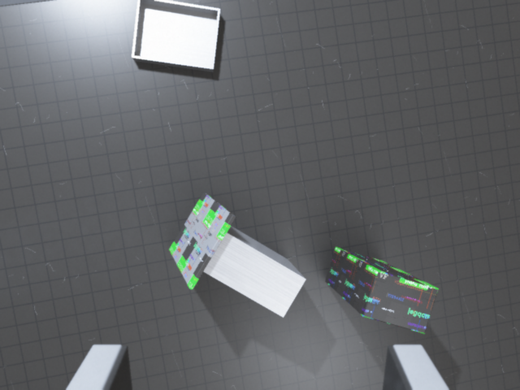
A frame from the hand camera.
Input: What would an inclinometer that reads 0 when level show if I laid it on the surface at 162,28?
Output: Around 0°.
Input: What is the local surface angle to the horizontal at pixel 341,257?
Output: Around 90°.
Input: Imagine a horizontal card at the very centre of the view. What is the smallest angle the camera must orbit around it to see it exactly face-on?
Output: Around 7°.
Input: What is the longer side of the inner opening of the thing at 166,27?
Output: Around 9 cm.
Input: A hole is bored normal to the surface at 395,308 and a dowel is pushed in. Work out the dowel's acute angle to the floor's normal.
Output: Around 0°.
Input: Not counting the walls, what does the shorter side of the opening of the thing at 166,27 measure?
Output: Around 7 cm.
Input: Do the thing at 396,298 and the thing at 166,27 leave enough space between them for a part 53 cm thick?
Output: Nope.
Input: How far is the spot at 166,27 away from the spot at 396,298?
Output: Around 41 cm.
